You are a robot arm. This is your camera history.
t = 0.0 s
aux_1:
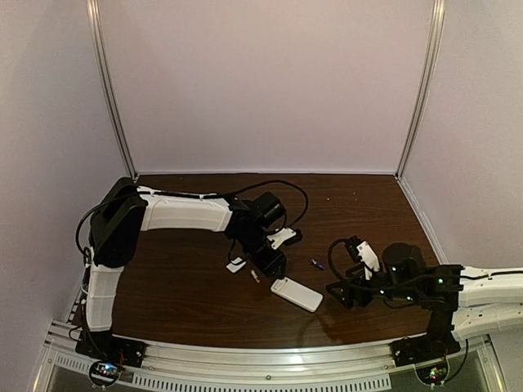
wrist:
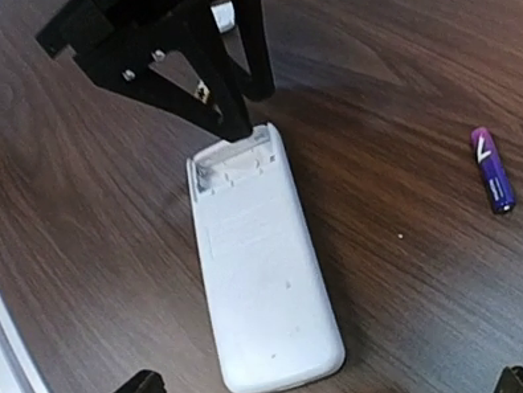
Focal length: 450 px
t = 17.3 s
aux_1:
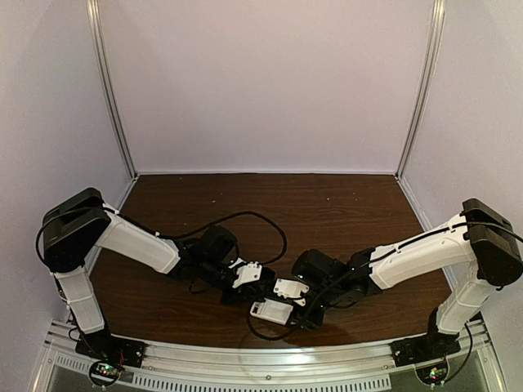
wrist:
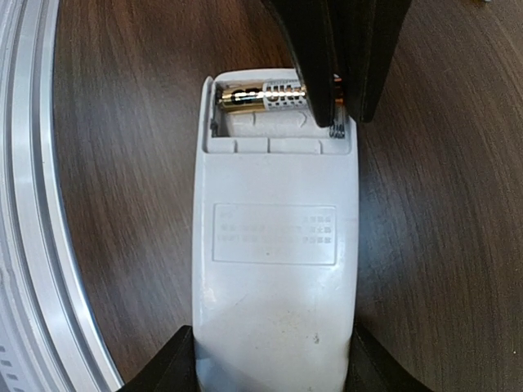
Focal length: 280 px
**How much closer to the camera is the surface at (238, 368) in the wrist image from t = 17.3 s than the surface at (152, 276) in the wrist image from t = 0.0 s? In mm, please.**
161

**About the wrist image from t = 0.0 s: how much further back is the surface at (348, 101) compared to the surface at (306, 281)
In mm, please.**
55

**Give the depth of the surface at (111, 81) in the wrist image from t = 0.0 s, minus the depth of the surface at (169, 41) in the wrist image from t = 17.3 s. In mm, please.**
79

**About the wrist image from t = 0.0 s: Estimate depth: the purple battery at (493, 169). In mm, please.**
188

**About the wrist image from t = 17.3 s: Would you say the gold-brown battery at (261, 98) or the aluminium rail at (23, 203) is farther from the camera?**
aluminium rail

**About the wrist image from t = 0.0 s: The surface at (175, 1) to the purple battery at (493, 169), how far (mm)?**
157

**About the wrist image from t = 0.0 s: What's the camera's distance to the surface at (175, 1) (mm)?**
161

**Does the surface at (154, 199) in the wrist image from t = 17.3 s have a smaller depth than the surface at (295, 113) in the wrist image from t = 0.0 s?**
yes

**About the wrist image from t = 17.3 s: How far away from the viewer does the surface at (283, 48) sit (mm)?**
106

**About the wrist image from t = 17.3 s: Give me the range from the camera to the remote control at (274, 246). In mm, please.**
84

